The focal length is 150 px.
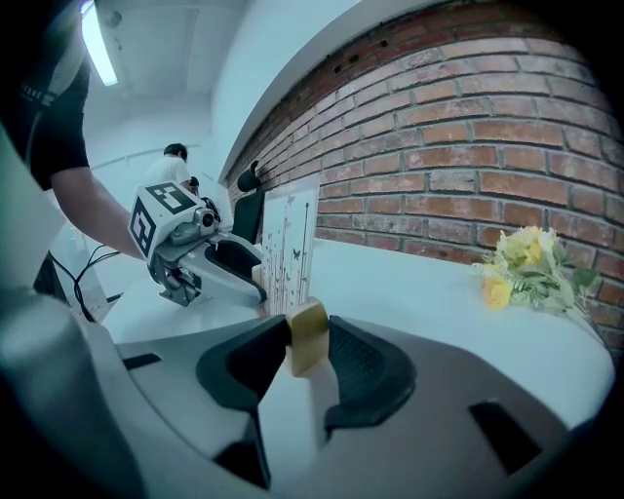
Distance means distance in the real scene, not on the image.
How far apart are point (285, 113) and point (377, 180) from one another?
653 mm

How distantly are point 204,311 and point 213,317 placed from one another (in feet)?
0.092

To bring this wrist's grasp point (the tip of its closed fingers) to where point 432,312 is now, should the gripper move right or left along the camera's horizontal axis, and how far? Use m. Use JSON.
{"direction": "right", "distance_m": 0.148}

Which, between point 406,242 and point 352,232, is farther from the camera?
point 352,232

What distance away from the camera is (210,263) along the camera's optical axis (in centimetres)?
13.1

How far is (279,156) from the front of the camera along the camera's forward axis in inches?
30.37

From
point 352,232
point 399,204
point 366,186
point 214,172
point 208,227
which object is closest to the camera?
point 208,227

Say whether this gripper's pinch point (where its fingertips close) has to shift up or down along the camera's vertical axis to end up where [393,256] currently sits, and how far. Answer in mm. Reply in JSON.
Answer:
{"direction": "up", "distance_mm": 31}

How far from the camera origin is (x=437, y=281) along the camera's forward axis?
18.3cm

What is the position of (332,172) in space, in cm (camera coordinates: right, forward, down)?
(8.5, 52.1, -28.4)

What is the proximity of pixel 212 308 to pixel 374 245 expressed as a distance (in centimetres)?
47.1

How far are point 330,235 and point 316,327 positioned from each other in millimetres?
542

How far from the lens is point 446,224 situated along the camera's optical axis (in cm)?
28.7

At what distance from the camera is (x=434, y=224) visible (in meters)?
0.311

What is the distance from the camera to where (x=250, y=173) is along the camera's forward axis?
34.85 inches

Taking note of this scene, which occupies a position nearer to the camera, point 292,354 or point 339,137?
point 292,354

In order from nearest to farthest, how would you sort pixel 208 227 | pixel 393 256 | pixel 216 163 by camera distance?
pixel 208 227, pixel 393 256, pixel 216 163

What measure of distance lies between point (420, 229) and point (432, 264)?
15.2 cm

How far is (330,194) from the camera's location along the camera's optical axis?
564 millimetres

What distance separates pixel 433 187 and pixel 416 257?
0.621ft

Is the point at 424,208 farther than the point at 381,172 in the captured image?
No

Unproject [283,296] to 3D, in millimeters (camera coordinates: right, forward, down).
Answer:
(-21, 111, 39)

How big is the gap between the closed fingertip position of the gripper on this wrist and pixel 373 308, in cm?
10.3

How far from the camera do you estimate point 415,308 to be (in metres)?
0.147

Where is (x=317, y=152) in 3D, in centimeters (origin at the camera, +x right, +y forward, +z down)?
(2.9, 55.0, -39.0)

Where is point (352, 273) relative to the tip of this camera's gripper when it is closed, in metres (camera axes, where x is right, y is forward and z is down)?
(0.082, 0.147, -0.006)

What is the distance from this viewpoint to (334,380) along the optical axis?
0.296ft
